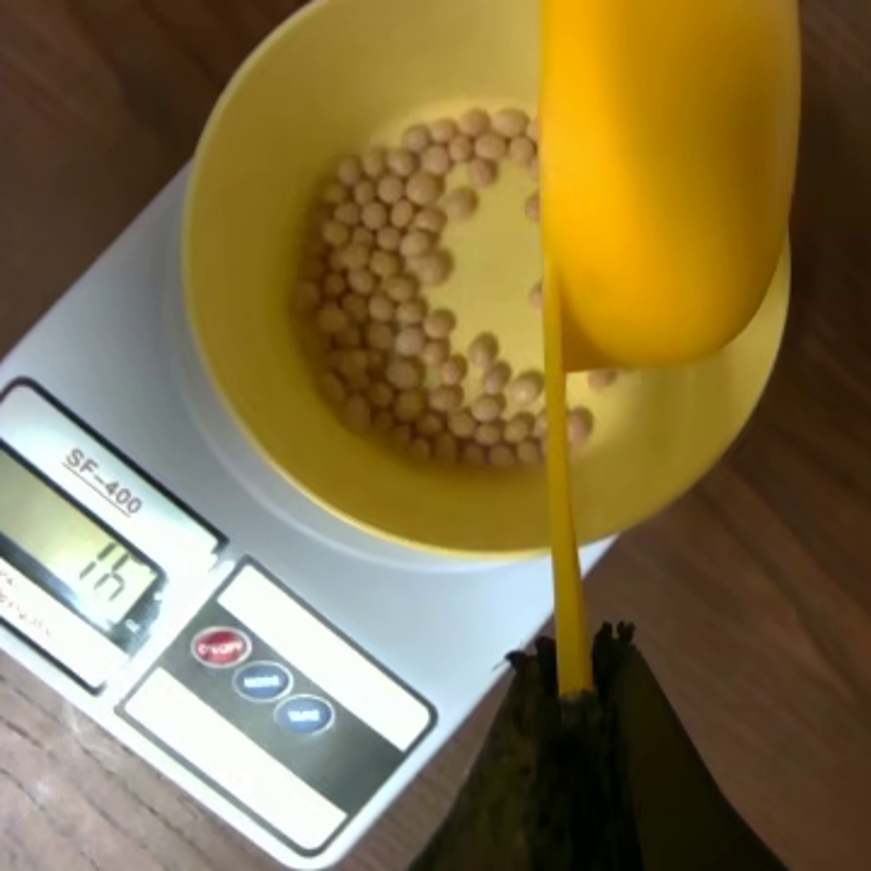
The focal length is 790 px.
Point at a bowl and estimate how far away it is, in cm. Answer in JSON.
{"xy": [373, 64], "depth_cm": 16.5}
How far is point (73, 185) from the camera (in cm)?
22.0
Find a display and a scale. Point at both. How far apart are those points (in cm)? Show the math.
Display: pixel (8, 494), depth ≈ 20.0 cm
Scale: pixel (281, 649), depth ≈ 20.7 cm
Offset in the image plane ≈ 8.0 cm
Depth offset = 20.7 − 20.0 = 0.7 cm
Total distance = √(offset in the image plane² + depth offset²) = √(8.0² + 0.7²) = 8.0 cm
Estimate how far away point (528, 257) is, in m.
0.196
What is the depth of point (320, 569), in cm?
20.7
